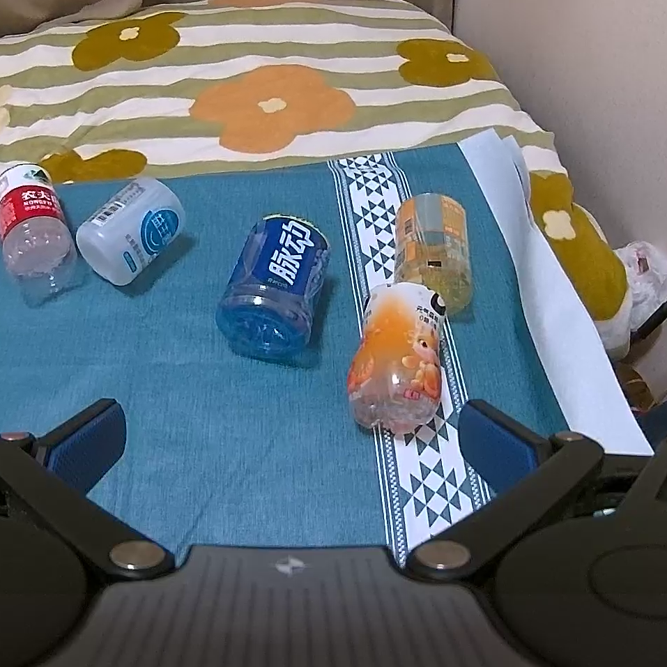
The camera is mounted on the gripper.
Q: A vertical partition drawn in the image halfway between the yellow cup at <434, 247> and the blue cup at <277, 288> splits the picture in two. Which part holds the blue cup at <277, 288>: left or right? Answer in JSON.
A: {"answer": "left"}
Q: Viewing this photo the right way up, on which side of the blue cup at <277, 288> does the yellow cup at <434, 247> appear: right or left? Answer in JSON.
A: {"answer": "right"}
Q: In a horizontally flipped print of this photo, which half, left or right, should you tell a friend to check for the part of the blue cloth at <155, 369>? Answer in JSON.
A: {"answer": "right"}
